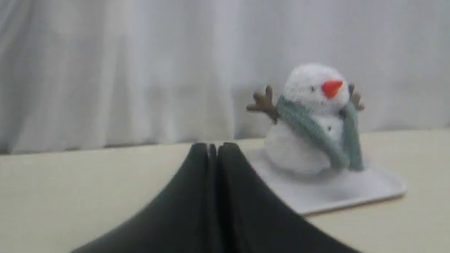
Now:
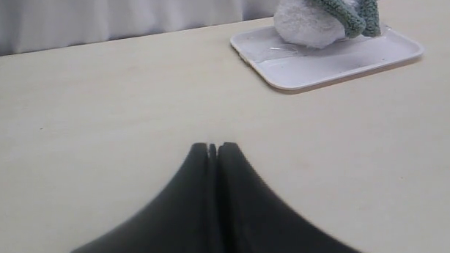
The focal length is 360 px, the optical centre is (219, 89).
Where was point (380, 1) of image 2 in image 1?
[362, 134]
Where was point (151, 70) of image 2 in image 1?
[141, 183]
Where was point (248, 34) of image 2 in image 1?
hidden
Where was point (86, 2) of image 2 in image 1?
[89, 112]
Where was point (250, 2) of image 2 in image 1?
[241, 124]
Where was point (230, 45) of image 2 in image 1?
hidden
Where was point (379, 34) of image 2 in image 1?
[362, 169]
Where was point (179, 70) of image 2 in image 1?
hidden
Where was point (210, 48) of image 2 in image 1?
hidden
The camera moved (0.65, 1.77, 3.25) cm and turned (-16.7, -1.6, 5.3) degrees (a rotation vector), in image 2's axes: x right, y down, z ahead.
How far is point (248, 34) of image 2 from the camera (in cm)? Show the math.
Same point in image 1: hidden, so can't triangulate
Estimated depth ~ 63.6 cm
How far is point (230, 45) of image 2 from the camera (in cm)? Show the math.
Same point in image 1: hidden, so can't triangulate
Estimated depth ~ 62.3 cm
